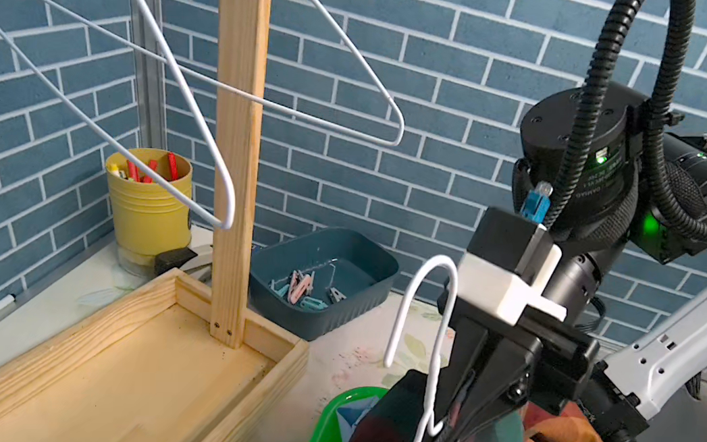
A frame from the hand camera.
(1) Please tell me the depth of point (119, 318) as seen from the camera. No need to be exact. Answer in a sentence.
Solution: The depth of point (119, 318) is 57 centimetres.
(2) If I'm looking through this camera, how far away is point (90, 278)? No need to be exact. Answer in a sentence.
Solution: Point (90, 278) appears at a camera distance of 68 centimetres.
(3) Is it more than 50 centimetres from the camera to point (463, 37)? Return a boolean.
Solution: true
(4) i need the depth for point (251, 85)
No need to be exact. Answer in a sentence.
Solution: The depth of point (251, 85) is 46 centimetres.
